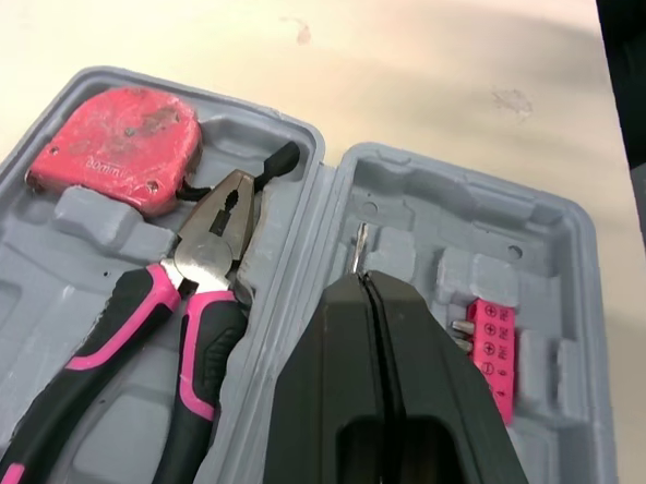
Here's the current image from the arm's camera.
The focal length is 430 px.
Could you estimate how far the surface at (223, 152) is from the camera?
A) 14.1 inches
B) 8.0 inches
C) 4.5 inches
B

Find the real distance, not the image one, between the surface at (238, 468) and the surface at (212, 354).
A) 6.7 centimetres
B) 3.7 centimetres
B

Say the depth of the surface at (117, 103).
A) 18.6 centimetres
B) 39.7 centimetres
A

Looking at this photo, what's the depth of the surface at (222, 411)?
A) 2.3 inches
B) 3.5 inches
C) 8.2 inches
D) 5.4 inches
D

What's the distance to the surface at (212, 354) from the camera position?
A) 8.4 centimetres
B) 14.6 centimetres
B

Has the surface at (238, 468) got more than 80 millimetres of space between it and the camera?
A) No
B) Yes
B

